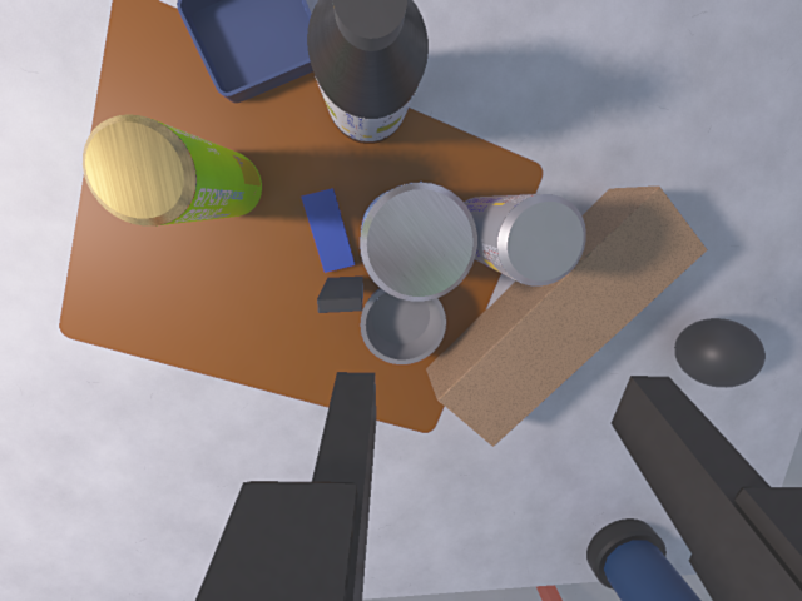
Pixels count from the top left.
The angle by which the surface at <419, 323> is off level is 1 deg.
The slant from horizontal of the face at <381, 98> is 60 deg.
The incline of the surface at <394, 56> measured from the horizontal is 60 deg.
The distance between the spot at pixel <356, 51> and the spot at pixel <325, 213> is 6 inches.
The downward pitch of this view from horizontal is 74 deg.
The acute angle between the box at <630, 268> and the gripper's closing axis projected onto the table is 47 deg.
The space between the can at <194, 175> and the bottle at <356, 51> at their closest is 3 inches.
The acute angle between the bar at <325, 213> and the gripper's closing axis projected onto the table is 76 deg.
